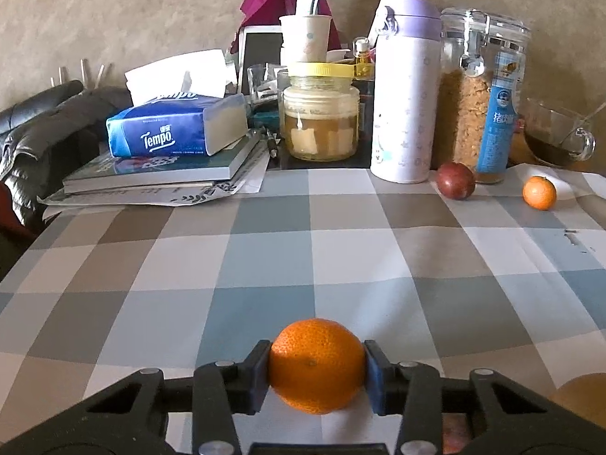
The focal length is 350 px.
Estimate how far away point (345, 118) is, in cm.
35.3
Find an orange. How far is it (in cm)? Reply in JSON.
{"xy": [317, 359], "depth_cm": 12.5}
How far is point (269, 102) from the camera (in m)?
0.517
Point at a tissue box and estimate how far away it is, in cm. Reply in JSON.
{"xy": [179, 124], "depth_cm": 33.4}
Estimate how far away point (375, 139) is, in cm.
33.3
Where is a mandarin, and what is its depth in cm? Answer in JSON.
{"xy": [540, 192], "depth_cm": 29.2}
